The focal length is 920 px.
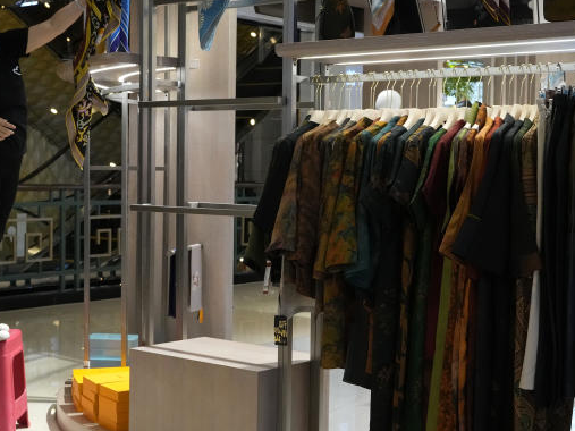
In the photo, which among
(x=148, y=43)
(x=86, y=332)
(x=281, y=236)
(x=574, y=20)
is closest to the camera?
(x=574, y=20)

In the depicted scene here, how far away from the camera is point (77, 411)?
14.4 feet

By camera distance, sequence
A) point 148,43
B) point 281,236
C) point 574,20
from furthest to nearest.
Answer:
point 148,43, point 281,236, point 574,20

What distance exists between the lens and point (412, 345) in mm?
2858

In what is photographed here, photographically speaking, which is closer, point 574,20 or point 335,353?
point 574,20

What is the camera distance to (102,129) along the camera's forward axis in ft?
36.0

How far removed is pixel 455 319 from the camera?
108 inches

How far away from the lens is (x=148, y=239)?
3943 millimetres

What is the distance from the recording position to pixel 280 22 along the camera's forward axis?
38.0ft

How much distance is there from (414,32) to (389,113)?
0.28m

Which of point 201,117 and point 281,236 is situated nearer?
point 281,236

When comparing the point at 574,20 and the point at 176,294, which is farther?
the point at 176,294

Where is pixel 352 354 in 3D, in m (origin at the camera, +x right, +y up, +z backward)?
(0.21, -0.44, -2.94)

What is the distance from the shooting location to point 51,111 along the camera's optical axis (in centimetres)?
1113

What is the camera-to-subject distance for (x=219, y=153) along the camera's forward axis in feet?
16.7

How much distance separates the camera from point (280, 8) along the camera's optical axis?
10996 mm

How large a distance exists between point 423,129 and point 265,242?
71 cm

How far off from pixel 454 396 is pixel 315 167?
0.87 metres

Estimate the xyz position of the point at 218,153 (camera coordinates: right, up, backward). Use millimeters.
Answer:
(-379, 341, -5082)

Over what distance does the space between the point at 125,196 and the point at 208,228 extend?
18.5 inches

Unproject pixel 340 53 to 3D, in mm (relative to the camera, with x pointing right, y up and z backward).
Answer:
(180, 546, -3091)

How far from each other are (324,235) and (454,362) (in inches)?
22.7

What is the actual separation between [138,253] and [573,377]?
2071 mm
